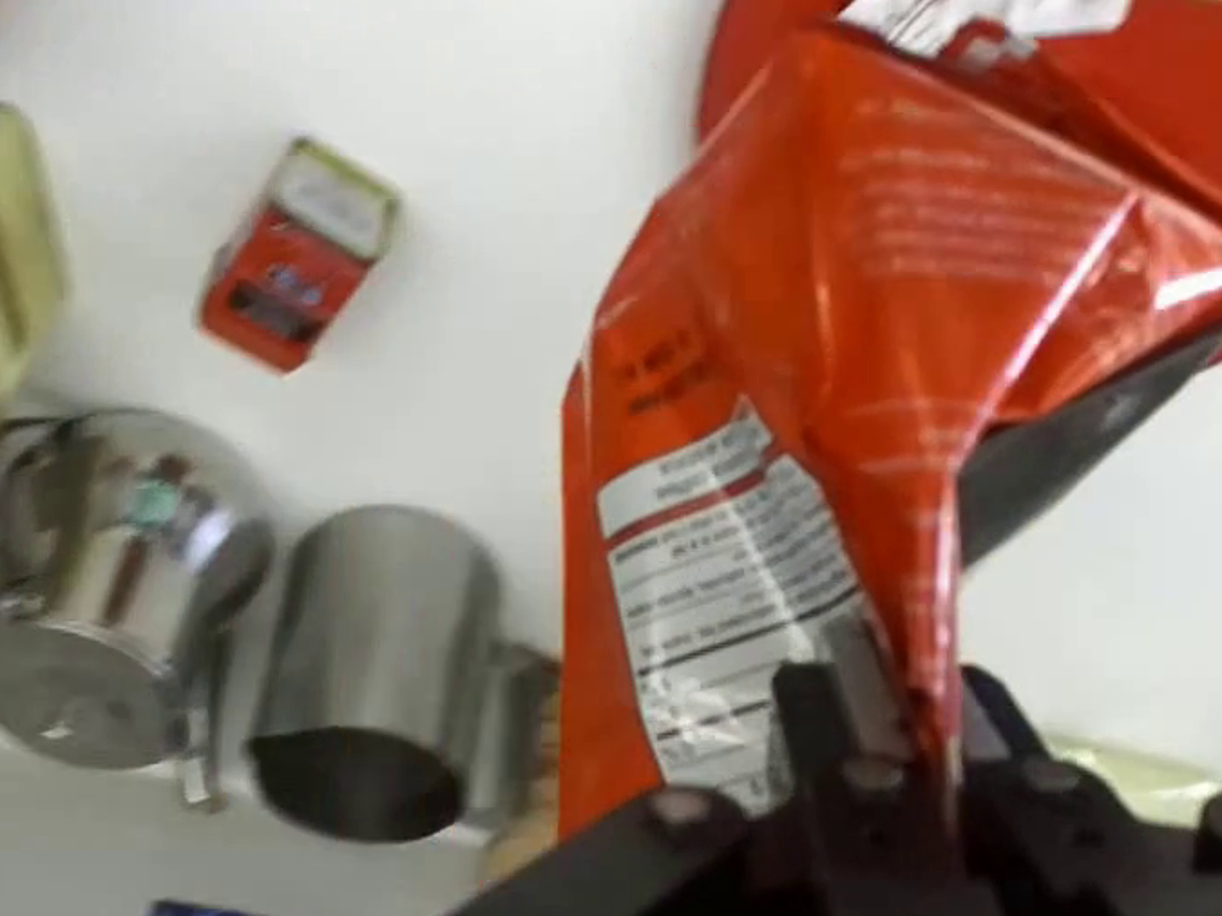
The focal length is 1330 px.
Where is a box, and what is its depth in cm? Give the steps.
Pixel: (310, 243)
Endpoints: (237, 346), (359, 169)
Size in the image = sqrt((359 - 237)^2 + (346 - 169)^2) = 215 px
Actual size: about 8.1 cm
Distance = focal length * actual size / size in the image = 1330 * 8.1 / 215 = 50.1 cm
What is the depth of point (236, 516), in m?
0.602
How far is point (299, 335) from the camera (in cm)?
50.3
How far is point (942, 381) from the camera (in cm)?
13.7
